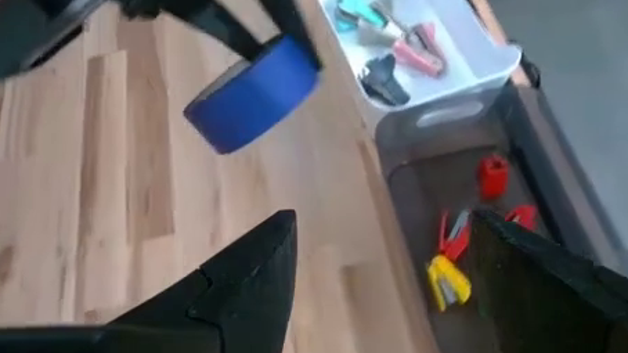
Question: On a round trip from its current spot to the blue tape roll and back, does the gripper's return leg head left in the camera view?
Answer: no

Question: If I draw an arrow from the blue tape roll to the gripper, does it point right or left?
Answer: right

